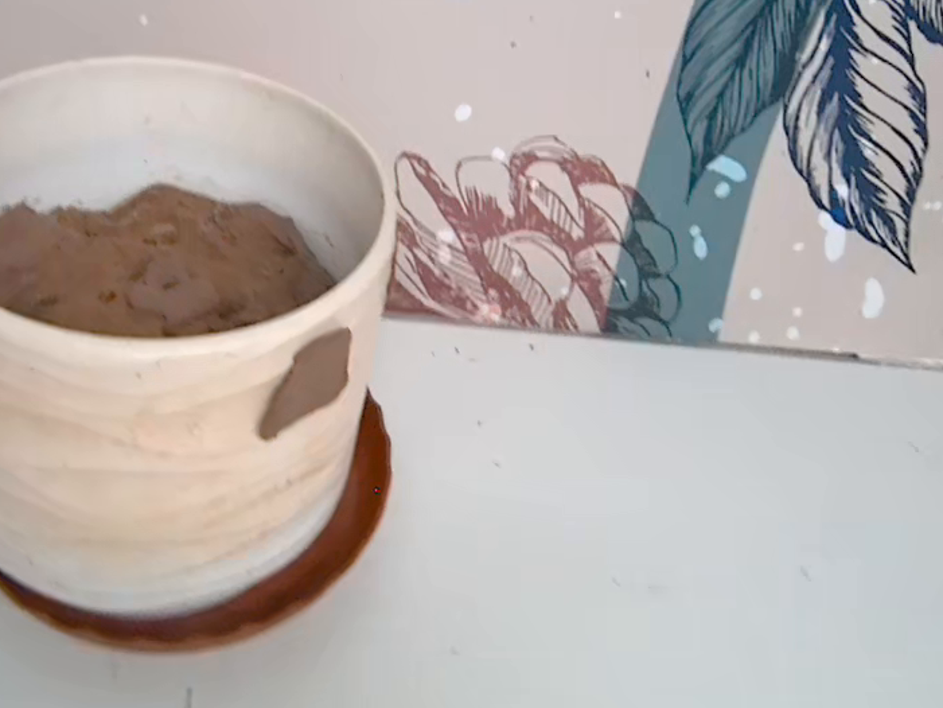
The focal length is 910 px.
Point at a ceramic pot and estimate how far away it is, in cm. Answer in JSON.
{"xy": [144, 467], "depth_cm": 32.5}
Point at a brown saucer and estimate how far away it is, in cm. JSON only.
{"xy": [297, 584], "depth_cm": 42.6}
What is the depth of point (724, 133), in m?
0.604
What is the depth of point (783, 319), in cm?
67.1
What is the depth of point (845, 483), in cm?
54.6
